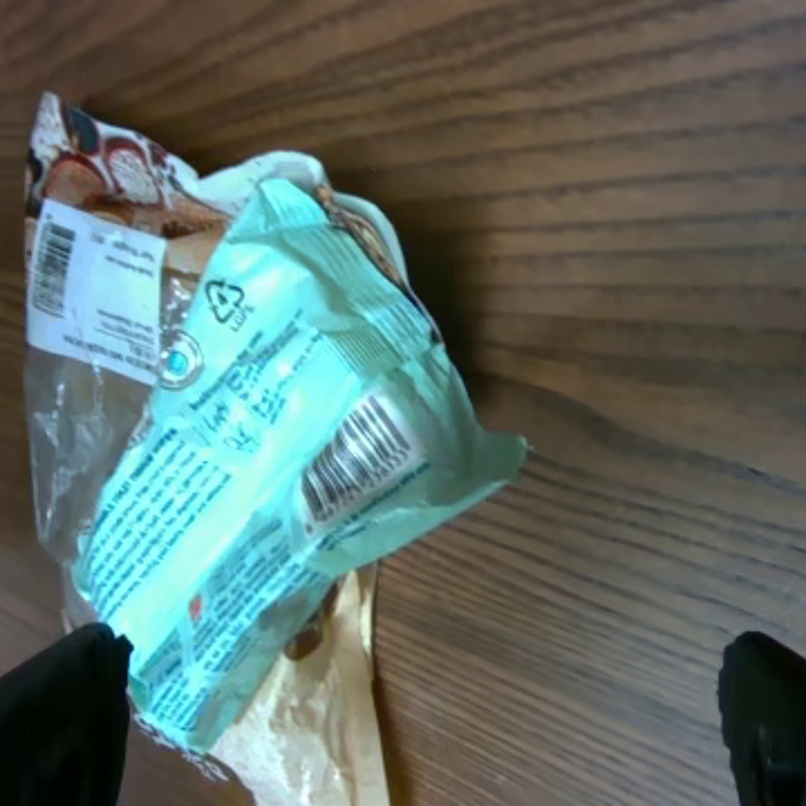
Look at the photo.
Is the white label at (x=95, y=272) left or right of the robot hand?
left

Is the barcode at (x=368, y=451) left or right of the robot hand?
left

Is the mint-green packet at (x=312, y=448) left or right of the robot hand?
left

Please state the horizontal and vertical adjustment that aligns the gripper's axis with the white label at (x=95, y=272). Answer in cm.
8.8 left, 2.5 up

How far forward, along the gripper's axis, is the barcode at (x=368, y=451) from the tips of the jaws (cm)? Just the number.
4.9

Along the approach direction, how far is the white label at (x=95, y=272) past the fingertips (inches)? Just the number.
4.2

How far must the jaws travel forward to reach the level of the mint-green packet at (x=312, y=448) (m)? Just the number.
0.058

